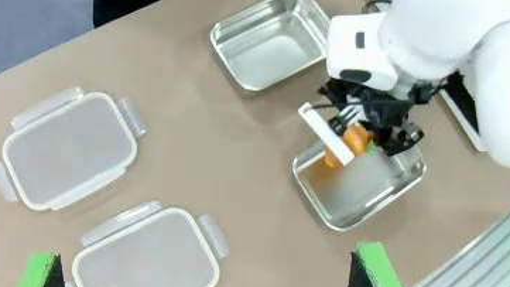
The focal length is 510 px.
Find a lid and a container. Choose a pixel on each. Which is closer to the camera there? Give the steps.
Lid: at (153, 266), depth ≈ 69.2 cm
Container: at (274, 40), depth ≈ 83.0 cm
Comparison: 69.2 < 83.0
Answer: lid
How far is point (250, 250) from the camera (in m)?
0.708
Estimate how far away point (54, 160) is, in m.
0.733
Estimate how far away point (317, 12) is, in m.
0.799
